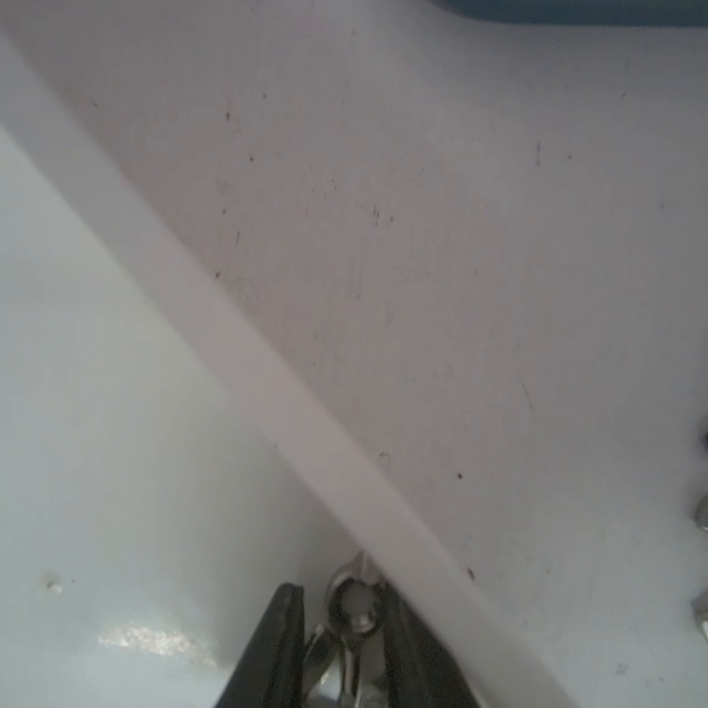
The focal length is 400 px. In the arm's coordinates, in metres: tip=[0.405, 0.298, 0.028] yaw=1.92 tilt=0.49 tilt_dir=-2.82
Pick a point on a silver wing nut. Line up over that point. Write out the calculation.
Silver wing nut: pixel (350, 605)
Going straight down, the gripper lands at: (320, 580)
Offset right in the picture: about 0.007 m
Offset up in the picture: about -0.004 m
Picture right, in the arm's axes = (cos(yaw), sin(yaw)) = (cos(1.92), sin(1.92)) = (-0.342, 0.940)
Picture up, in the arm's axes = (-sin(yaw), cos(yaw)) = (-0.940, -0.342)
Move = offset right * picture right + offset up * picture up = 0.007 * (-0.342, 0.940) + (-0.004) * (-0.940, -0.342) = (0.001, 0.008) m
Target = tip + move = (0.405, 0.298) + (0.001, 0.008) = (0.406, 0.306) m
Distance to move = sqrt(0.001^2 + 0.008^2) = 0.008 m
Already lined up (within 0.02 m)? 0.008 < 0.02, so yes
